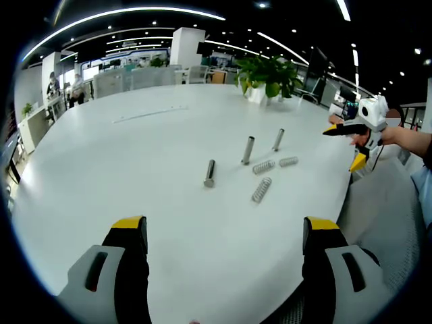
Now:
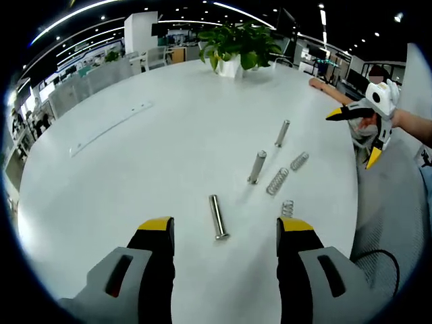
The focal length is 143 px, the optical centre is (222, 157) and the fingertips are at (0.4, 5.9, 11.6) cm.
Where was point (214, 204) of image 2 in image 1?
[211, 164]
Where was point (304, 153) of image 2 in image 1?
[295, 158]
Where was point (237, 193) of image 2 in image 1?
[231, 166]
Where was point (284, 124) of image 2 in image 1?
[280, 132]
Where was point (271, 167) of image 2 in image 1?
[263, 159]
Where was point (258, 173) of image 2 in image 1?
[249, 155]
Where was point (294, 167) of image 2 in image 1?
[282, 164]
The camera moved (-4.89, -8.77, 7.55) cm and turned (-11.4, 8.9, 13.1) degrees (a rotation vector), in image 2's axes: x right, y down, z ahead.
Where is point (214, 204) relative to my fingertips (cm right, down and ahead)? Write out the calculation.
Match in image 1: (211, 164)
Lens distortion: small
Corrected for the turn = (211, 164) rotated by (11.4, -8.9, -13.1) degrees = (187, 140)
Shift in y = 140 - 204 = -64 px
Pixels from centre = 140 - 157 = -17 px
Depth = (focal length * move down - pixels from centre * move ahead) / shift = (143 * (-8.77) - (-17) * 7.55) / (-64) = (-1254.11 - (-128.35)) / (-64) = -1125.76 / (-64) = 17.6 cm
Right of the camera ≈ -0.9 cm
Down from the camera ≈ 6.0 cm
From the fingertips = (right, down, depth) - fingertips = (-0.9, 6.0, 17.6) - (0.4, 5.9, 11.6) = (-1.3, 0.1, 6.0) cm
Would the fingertips close on that exact spot? no
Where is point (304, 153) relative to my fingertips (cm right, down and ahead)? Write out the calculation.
Match in image 1: (295, 158)
Lens distortion: too large to triangulate
Depth ≈ 24.8 cm
Right of the camera ≈ 16.3 cm
Down from the camera ≈ -0.8 cm
From the fingertips = (right, down, depth) - fingertips = (16.3, -0.8, 24.8) - (0.4, 5.9, 11.6) = (15.9, -6.7, 13.2) cm
Would the fingertips close on that exact spot? no
